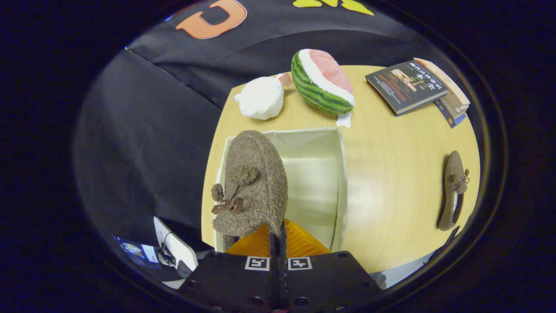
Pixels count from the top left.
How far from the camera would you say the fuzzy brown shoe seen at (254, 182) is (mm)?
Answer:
135 mm.
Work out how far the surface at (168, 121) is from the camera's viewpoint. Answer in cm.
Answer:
58.4 cm.
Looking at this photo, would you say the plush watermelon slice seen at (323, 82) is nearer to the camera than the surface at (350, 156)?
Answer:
Yes.
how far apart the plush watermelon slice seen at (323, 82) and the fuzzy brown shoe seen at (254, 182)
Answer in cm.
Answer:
28.0 cm.
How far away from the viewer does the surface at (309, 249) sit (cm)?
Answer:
7.9 cm.
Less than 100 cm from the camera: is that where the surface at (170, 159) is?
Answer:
Yes.
